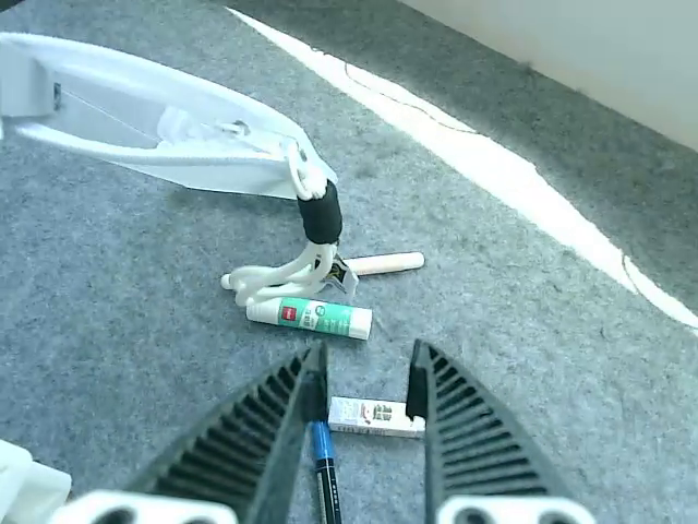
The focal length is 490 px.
Guess how far pixel column 109, row 435 is from the lens. Reply in plain English.
Answer: The distance from the camera to pixel column 109, row 435 comes out to 29.0 cm.
How far does the camera sit from pixel column 184, row 325? Reply in plain English.
Answer: From where the picture was taken, pixel column 184, row 325 is about 32.9 cm away.
Say whether pixel column 560, row 182 sits closer to the lens than pixel column 369, row 474 does.
Answer: No.
